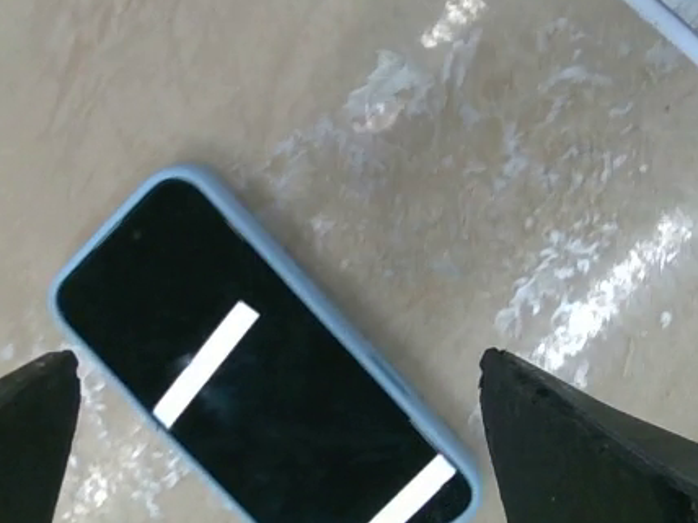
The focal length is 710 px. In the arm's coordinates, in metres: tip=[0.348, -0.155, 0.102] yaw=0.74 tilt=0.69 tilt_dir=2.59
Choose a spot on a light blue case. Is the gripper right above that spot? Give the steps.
Light blue case: pixel (188, 173)
Going straight down, the gripper lands at: (326, 328)
Gap right in the image ≈ -0.043 m
Gap up in the image ≈ 0.048 m
Image right, in the arm's axes = (cos(yaw), sin(yaw)) = (cos(0.74), sin(0.74)) = (0.738, 0.674)
Image up, in the arm's axes = (-sin(yaw), cos(yaw)) = (-0.674, 0.738)
Move = gap right × image right + gap up × image up = -0.043 × (0.738, 0.674) + 0.048 × (-0.674, 0.738) = (-0.064, 0.006) m
Goal = tip + move = (0.348, -0.155) + (-0.064, 0.006) = (0.284, -0.149) m
Length of the move = √((-0.064)² + 0.006²) = 0.064 m
Lined up (within 0.02 m)? 0.064 ≥ 0.02, so no
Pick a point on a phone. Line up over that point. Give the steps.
Phone: pixel (188, 303)
Going straight down, the gripper lands at: (326, 328)
Gap right in the image ≈ -0.045 m
Gap up in the image ≈ 0.006 m
Image right, in the arm's axes = (cos(yaw), sin(yaw)) = (cos(0.74), sin(0.74)) = (0.738, 0.674)
Image up, in the arm's axes = (-sin(yaw), cos(yaw)) = (-0.674, 0.738)
Move = gap right × image right + gap up × image up = -0.045 × (0.738, 0.674) + 0.006 × (-0.674, 0.738) = (-0.037, -0.026) m
Goal = tip + move = (0.348, -0.155) + (-0.037, -0.026) = (0.311, -0.181) m
Length of the move = √((-0.037)² + (-0.026)²) = 0.045 m
Already lined up (within 0.02 m)? 0.045 ≥ 0.02, so no
